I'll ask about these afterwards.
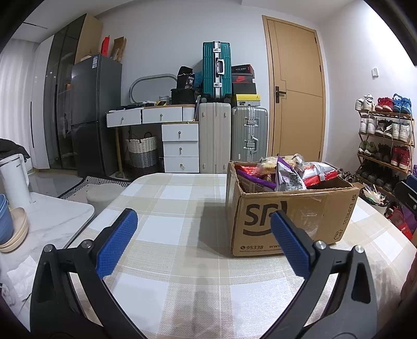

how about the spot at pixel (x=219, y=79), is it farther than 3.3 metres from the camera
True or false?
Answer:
false
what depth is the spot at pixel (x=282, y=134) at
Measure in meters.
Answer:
2.54 metres
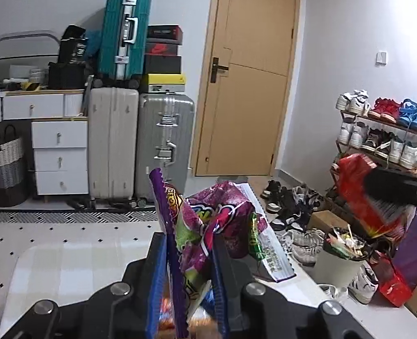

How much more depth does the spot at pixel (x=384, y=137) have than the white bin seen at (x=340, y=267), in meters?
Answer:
0.50 metres
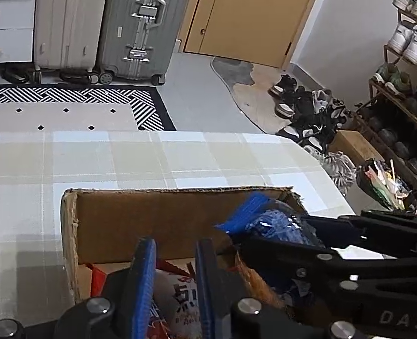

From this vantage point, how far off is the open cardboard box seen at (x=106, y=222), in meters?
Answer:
0.27 metres
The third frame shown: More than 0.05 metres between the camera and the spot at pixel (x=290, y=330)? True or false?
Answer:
true
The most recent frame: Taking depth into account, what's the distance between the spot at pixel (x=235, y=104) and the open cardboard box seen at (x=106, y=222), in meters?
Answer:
1.85 metres
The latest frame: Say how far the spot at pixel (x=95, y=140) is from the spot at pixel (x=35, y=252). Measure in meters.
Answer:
0.23 metres
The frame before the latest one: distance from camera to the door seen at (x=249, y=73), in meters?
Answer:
3.04 metres
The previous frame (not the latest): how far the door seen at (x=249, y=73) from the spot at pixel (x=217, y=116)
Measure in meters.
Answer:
0.70 metres
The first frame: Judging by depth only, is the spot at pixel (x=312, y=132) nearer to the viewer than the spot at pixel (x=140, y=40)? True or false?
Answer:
false
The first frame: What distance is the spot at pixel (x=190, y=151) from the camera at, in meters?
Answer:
1.79 metres
